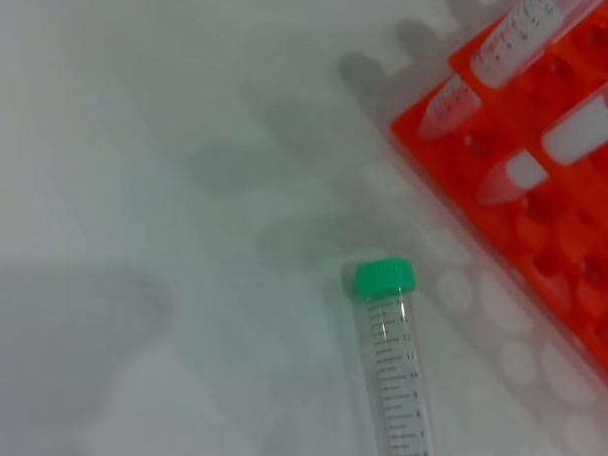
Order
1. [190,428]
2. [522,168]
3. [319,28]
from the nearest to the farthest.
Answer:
[190,428], [522,168], [319,28]

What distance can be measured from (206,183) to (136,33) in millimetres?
60

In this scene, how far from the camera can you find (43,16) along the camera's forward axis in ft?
0.675

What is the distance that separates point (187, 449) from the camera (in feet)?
0.579

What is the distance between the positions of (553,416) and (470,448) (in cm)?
3.7

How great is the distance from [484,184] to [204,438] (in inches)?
5.12

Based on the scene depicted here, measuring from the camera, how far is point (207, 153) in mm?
209

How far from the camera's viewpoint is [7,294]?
17.4 cm

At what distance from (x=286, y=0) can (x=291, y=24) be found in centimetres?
1.1

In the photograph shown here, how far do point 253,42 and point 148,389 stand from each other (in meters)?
0.130

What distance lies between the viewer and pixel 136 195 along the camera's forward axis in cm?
19.6

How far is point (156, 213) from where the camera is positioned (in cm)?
19.6

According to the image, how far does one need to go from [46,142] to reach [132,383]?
79 mm

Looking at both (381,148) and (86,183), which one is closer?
(86,183)

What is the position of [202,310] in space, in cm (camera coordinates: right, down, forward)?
(-3.2, 2.6, 19.1)

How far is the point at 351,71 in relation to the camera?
0.793 feet

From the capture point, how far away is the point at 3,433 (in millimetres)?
162

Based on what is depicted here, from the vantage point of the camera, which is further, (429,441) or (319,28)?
(319,28)

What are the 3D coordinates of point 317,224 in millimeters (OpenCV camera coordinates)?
(5, -1, 215)

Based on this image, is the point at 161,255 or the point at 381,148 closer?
the point at 161,255

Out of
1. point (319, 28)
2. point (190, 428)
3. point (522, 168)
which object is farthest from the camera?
point (319, 28)

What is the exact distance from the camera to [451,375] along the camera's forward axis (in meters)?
0.213

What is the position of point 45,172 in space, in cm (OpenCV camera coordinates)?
(-7.9, -1.7, 18.8)
